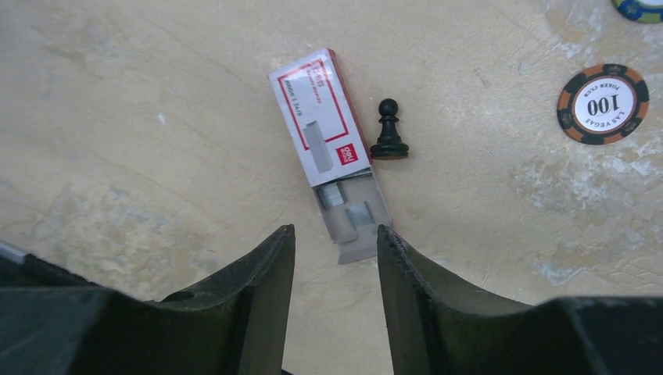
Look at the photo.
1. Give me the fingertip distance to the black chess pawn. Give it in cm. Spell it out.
seven centimetres
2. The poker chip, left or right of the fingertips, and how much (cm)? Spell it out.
right fourteen centimetres
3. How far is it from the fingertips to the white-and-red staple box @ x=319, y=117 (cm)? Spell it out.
eight centimetres
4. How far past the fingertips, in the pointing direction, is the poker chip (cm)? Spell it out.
six centimetres
